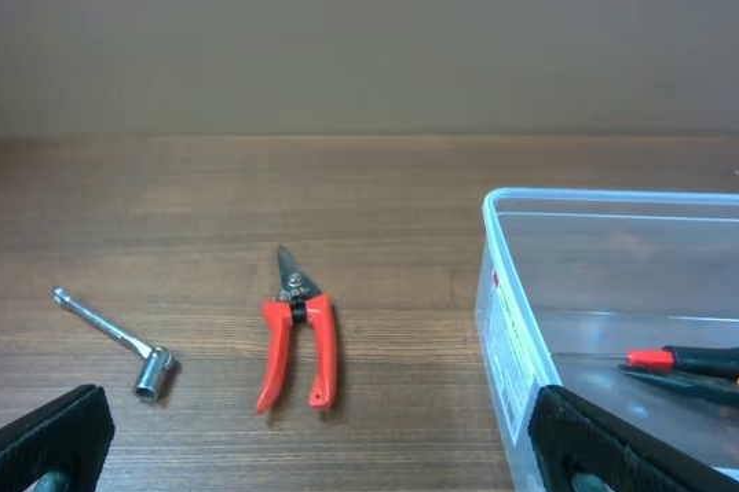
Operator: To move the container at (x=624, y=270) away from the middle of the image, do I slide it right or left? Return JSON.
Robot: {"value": "right"}
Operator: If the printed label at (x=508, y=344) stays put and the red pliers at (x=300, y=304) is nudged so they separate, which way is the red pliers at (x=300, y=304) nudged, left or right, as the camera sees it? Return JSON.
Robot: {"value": "left"}
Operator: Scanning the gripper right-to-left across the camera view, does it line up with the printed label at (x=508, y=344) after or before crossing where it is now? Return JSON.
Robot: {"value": "before"}
